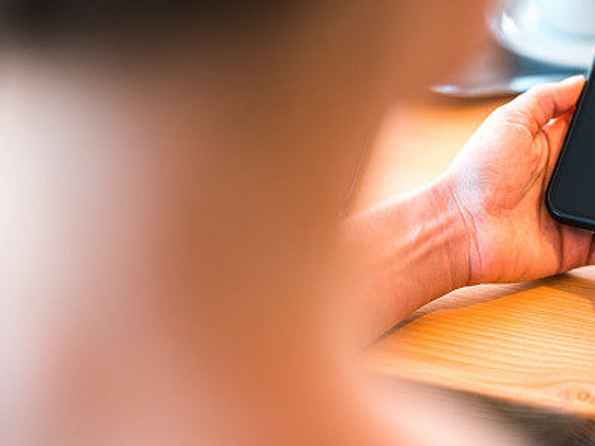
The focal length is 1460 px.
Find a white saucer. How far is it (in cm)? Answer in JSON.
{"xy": [537, 33], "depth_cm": 95.2}
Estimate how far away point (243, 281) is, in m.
0.483
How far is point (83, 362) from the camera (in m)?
0.474
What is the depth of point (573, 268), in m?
0.786
